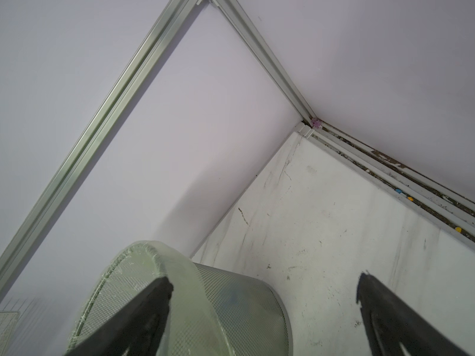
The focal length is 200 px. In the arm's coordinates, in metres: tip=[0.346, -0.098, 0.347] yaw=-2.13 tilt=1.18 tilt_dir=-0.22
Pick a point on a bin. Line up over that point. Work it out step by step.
Bin: at (226, 308)
Spot straight below the gripper: (395, 310)
Error right in the image ≈ -0.183 m
Error up in the image ≈ -0.002 m
Image right, in the arm's axes = (cos(yaw), sin(yaw)) = (cos(-2.13), sin(-2.13)) = (-0.531, -0.848)
Image up, in the arm's axes = (-sin(yaw), cos(yaw)) = (0.848, -0.531)
Move = error right × image right + error up × image up = -0.183 × (-0.531, -0.848) + (-0.002) × (0.848, -0.531) = (0.095, 0.156) m
Target = tip + move = (0.346, -0.098) + (0.095, 0.156) = (0.441, 0.058) m
Length of the move = √(0.095² + 0.156²) = 0.183 m
Lined up before the move (within 0.02 m)? 0.183 ≥ 0.02, so no
